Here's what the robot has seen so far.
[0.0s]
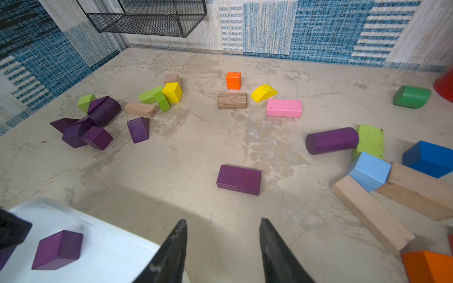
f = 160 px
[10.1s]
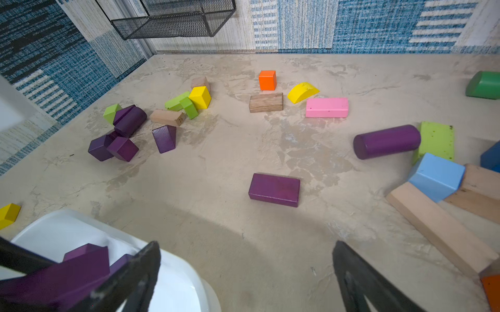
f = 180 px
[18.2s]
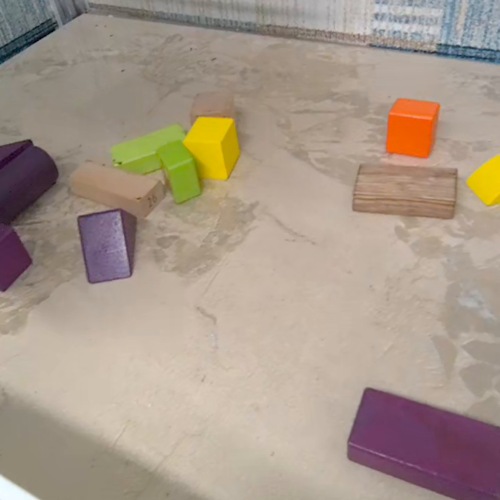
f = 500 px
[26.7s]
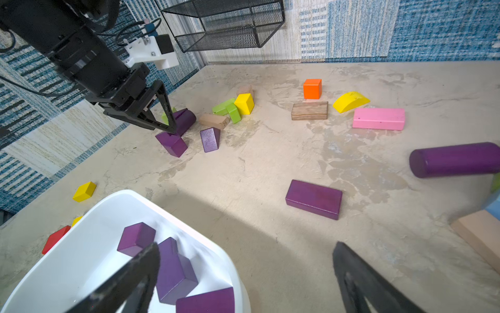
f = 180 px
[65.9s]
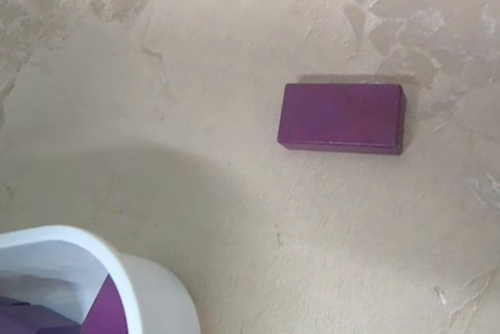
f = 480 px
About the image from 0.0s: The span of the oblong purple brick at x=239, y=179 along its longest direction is 0.059 metres.
